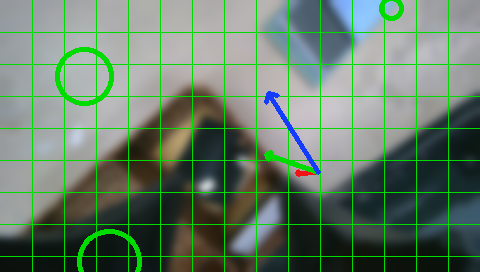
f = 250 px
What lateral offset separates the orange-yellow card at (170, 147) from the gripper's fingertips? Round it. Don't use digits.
left: three inches
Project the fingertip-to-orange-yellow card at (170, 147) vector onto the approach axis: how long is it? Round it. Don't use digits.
four inches
